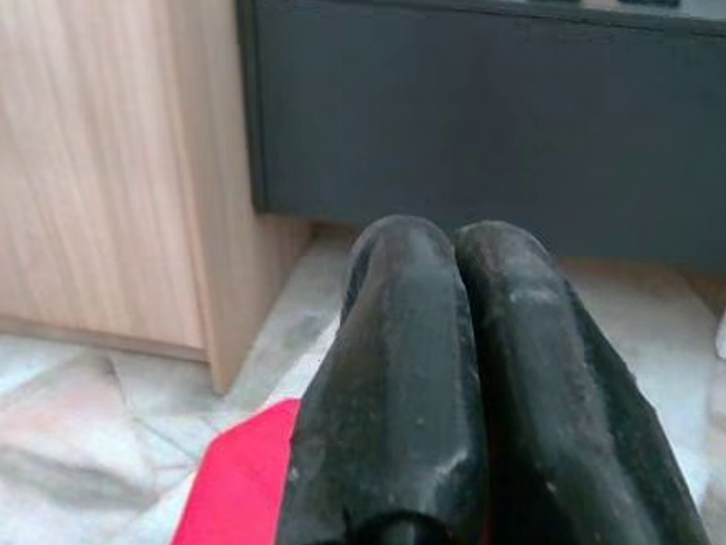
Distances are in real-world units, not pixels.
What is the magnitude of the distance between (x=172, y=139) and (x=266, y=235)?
0.316 meters

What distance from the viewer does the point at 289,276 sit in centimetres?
117.9

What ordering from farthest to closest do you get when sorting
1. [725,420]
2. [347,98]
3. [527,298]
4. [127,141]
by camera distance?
[725,420]
[347,98]
[127,141]
[527,298]

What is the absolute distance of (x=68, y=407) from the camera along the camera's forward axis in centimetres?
95.2

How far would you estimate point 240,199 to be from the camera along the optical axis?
91.3cm

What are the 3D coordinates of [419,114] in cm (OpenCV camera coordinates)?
(7.3, -20.2, 83.7)

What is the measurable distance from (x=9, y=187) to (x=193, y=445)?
400 millimetres

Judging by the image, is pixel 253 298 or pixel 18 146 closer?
pixel 18 146

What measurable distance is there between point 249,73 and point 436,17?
250 mm

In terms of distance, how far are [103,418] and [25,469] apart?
10.6 centimetres

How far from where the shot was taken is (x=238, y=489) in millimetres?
350

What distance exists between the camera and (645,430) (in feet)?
0.199

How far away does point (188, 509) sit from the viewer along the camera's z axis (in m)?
0.342

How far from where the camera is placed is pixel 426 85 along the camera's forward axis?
81.4cm

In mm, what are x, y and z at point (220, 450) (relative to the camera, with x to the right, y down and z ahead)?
(-77, 96, 373)

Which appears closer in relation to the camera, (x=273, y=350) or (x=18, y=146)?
(x=18, y=146)

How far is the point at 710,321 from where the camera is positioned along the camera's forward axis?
1.118 m

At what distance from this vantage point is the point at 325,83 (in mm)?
836

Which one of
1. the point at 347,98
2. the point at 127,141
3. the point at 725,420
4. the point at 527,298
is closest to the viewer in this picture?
the point at 527,298

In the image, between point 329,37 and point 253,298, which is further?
point 253,298

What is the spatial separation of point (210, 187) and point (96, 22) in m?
0.227

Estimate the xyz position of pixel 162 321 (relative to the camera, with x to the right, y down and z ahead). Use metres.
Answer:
(-0.267, 0.063, 0.910)

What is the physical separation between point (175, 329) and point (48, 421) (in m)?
0.212
